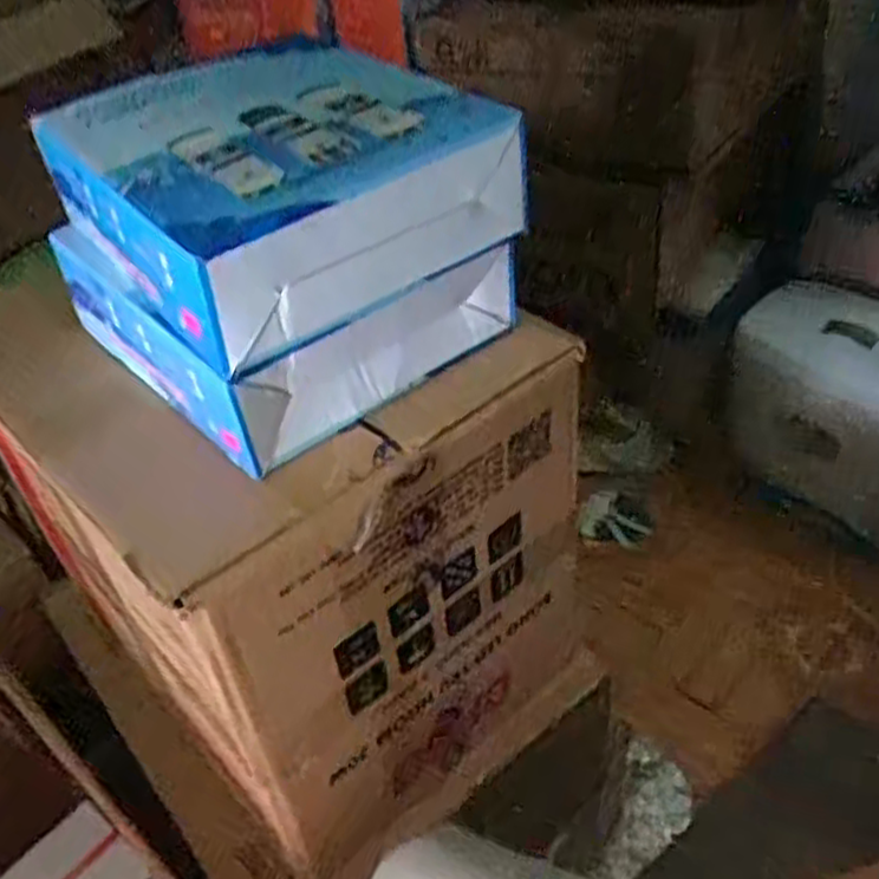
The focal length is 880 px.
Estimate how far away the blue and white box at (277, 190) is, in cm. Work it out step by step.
Edges: (148, 299), (520, 112)
Physical size ~ 27.5 cm
Apparent size = sqrt((520 - 148)**2 + (299 - 112)**2) = 416 px
Depth = focal length * physical size / apparent size = 880 * 27.5 / 416 = 58.2 cm
